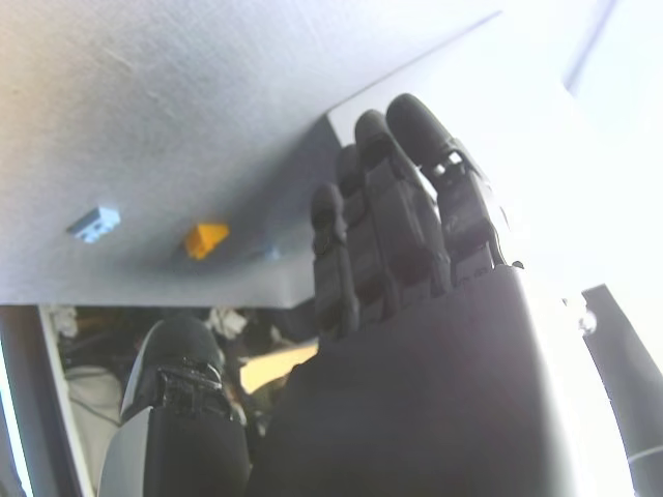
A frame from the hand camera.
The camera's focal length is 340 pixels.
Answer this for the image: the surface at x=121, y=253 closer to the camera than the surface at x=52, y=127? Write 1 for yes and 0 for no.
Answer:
0
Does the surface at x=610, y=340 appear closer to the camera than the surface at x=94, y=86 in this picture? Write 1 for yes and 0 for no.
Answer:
0
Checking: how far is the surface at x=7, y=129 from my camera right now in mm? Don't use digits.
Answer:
One hundred sixty-six millimetres
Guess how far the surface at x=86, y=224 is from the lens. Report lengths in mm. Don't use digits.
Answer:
Two hundred forty-nine millimetres
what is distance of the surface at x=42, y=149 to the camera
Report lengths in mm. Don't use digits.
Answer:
One hundred eighty-five millimetres
